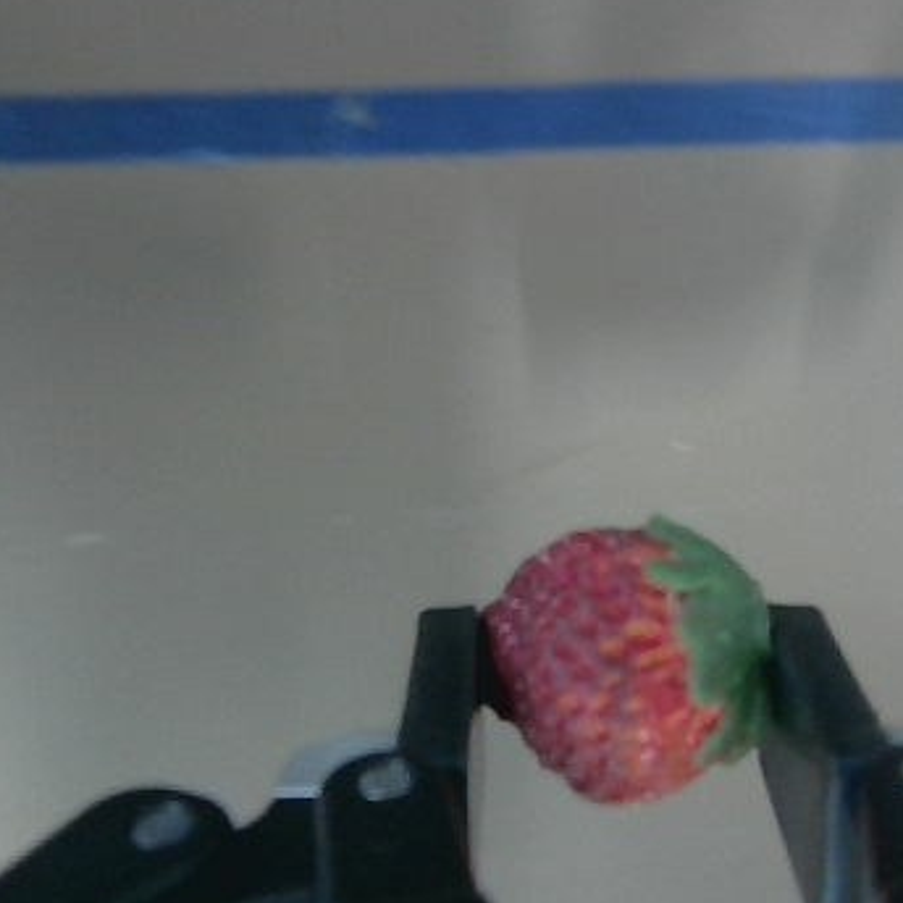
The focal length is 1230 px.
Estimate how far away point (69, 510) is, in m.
0.201
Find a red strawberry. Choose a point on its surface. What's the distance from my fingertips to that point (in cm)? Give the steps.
Where the fingertips would meet: at (623, 678), depth ~ 15.9 cm
Red strawberry: at (628, 633), depth ~ 13.1 cm
Ahead = object depth - fingertip depth = 13.1 - 15.9 = -2.8 cm
Right of the fingertips ~ -0.1 cm
Down from the fingertips ~ -1.2 cm
Straight-line distance = sqrt(ahead**2 + right**2 + down**2) = sqrt((-2.8)**2 + (-0.1)**2 + (-1.2)**2) = 3.0 cm
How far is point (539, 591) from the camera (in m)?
0.139
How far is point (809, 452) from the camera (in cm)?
21.3
